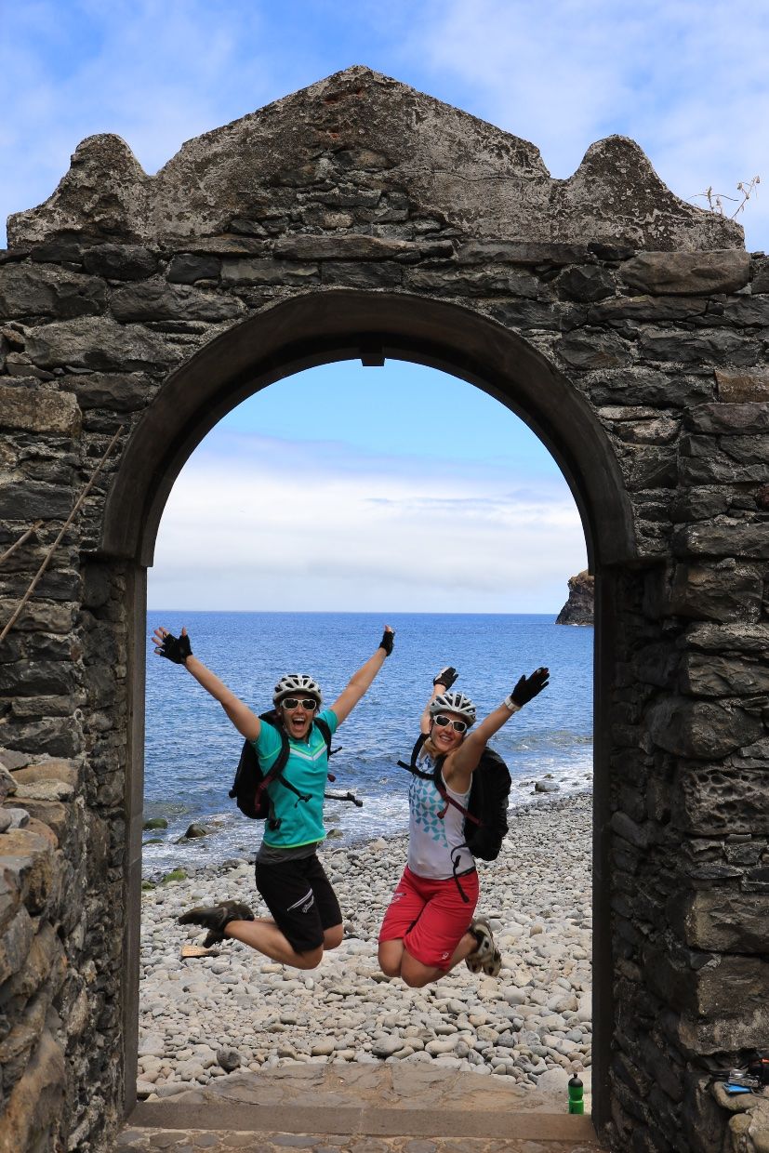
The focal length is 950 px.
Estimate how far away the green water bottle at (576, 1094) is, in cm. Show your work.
Edges: (575, 1073), (576, 1114)
Real span: about 21.9 cm
Span in the image = sqrt((576 - 575)^2 + (1114 - 1073)^2) = 41 px
Distance = focal length * real span / span in the image = 950 * 21.9 / 41 = 507.4 cm
